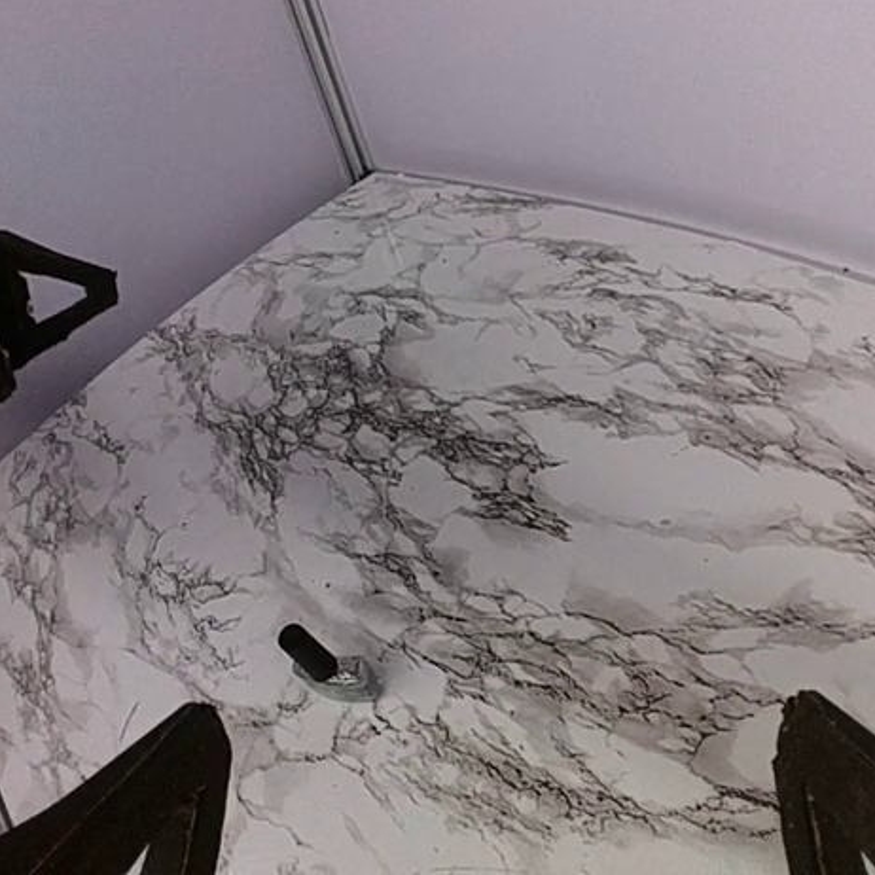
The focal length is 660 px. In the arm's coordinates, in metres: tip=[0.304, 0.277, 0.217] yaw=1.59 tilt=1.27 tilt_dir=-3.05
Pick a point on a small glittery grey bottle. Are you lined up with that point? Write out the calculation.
Small glittery grey bottle: at (324, 665)
Where the gripper would land if lowered straight down: (602, 871)
Error right in the picture ≈ -0.117 m
Error up in the picture ≈ 0.092 m
Picture right, in the arm's axes = (cos(yaw), sin(yaw)) = (cos(1.59), sin(1.59)) = (-0.019, 1.000)
Picture up, in the arm's axes = (-sin(yaw), cos(yaw)) = (-1.000, -0.019)
Move = error right * picture right + error up * picture up = -0.117 * (-0.019, 1.000) + 0.092 * (-1.000, -0.019) = (-0.090, -0.119) m
New position = tip + move = (0.304, 0.277) + (-0.090, -0.119) = (0.214, 0.158) m
Distance to move = sqrt((-0.090)^2 + (-0.119)^2) = 0.149 m
Lined up (within 0.02 m)? 0.149 >= 0.02, so no
